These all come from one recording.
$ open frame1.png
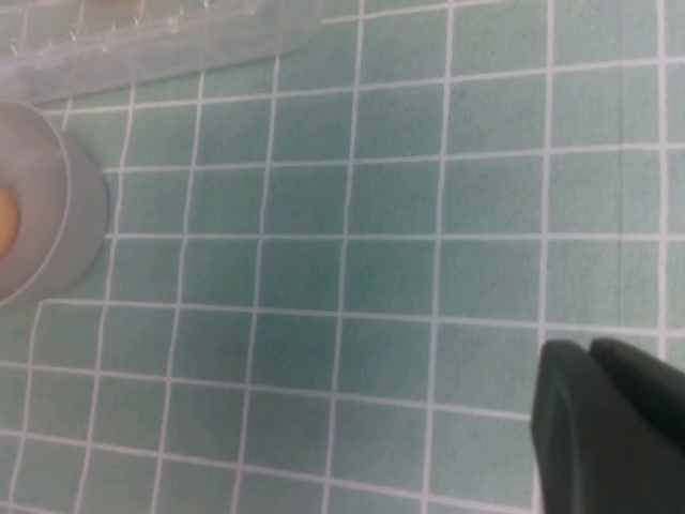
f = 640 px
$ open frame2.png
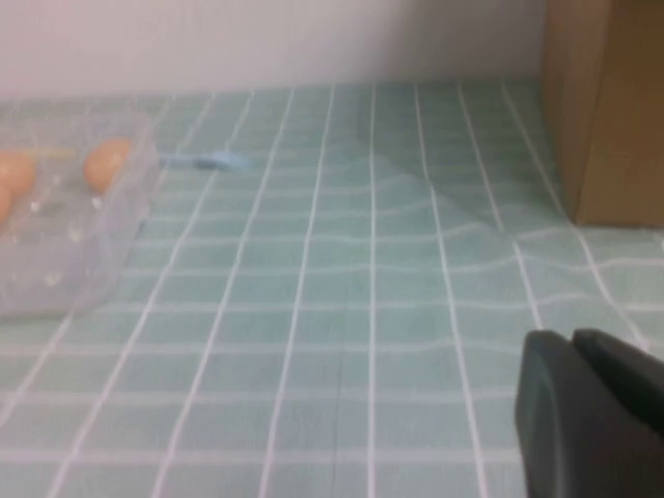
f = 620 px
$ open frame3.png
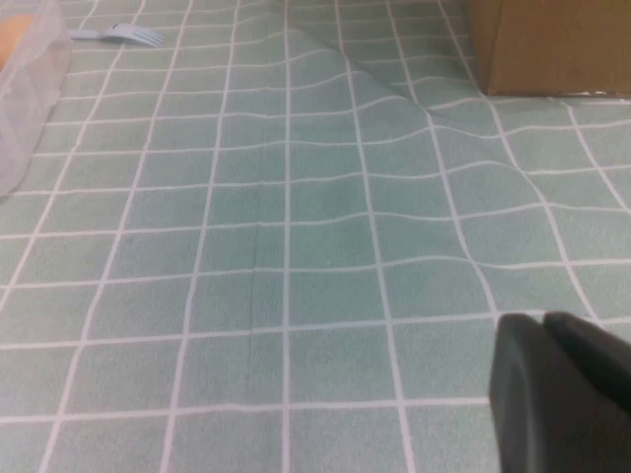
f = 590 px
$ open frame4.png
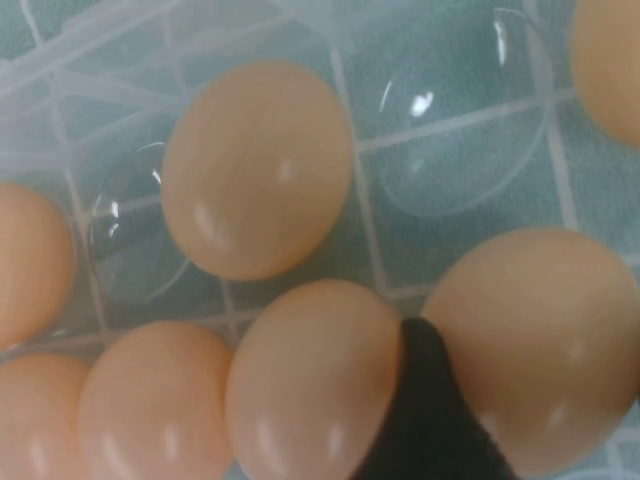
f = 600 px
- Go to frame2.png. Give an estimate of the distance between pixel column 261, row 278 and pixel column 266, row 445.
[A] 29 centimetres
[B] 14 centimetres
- B
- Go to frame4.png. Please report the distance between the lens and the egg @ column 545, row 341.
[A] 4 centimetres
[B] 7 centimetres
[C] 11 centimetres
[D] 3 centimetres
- C
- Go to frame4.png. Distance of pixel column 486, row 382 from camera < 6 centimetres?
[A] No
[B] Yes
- A
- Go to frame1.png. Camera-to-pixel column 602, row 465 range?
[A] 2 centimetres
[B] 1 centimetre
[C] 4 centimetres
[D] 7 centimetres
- D
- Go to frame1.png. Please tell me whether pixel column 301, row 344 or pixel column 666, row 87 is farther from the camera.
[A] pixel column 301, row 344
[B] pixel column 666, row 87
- A
